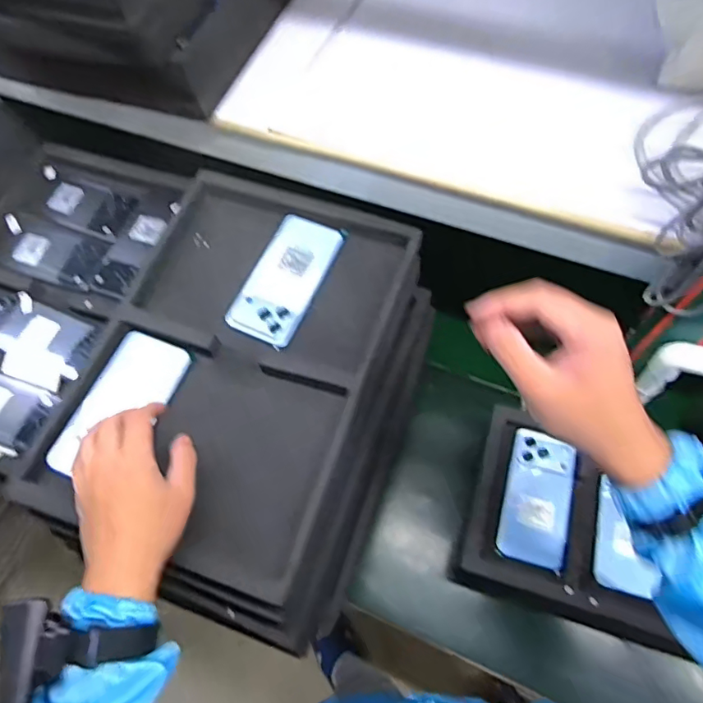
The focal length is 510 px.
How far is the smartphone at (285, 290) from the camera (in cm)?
60.3
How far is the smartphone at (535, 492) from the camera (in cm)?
64.7
